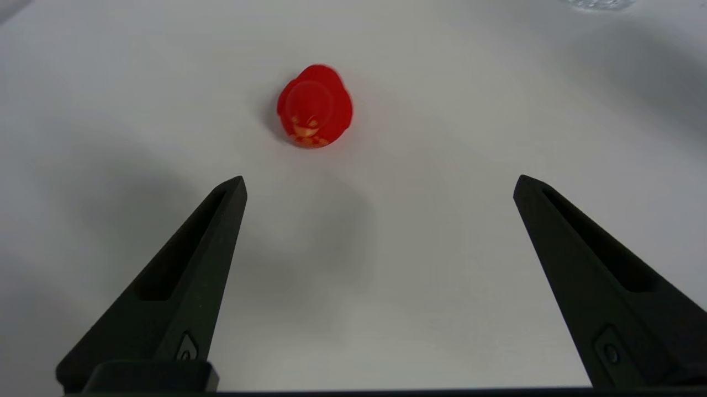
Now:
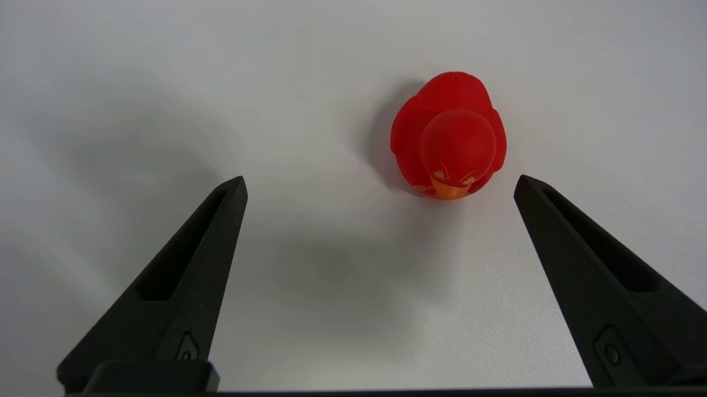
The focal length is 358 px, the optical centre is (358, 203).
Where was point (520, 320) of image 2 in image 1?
[364, 232]
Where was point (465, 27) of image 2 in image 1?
[341, 44]
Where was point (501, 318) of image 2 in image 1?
[351, 232]
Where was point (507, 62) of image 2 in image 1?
[368, 66]
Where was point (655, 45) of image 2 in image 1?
[467, 59]
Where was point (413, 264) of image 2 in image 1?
[293, 195]
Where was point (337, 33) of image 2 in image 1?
[253, 46]
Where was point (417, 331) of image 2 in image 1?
[292, 239]
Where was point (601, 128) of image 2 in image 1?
[428, 109]
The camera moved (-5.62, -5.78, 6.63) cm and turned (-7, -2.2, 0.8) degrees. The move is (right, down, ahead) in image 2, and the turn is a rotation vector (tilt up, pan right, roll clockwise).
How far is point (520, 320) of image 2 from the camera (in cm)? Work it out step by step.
Same point in image 1: (364, 232)
Lens distortion: small
Without the rotation = (364, 232) rotated by (7, 2.2, -0.8) degrees = (378, 188)
Shift in x = 378 - 520 = -142 px
Pixels from centre = 378 - 358 = 20 px
Depth = (focal length * move right - pixels from centre * move ahead) / shift = (358 * (-5.62) - 20 * 6.63) / (-142) = (-2011.96 - 132.6) / (-142) = -2144.56 / (-142) = 15.1 cm
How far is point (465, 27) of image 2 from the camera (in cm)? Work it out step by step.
Same point in image 1: (341, 44)
Lens distortion: small
Without the rotation = (341, 44) rotated by (7, 2.2, -0.8) degrees = (351, -11)
Shift in x = 351 - 465 = -114 px
Pixels from centre = 351 - 358 = -7 px
Depth = (focal length * move right - pixels from centre * move ahead) / shift = (358 * (-5.62) - (-7) * 6.63) / (-114) = (-2011.96 - (-46.41)) / (-114) = -1965.55 / (-114) = 17.2 cm
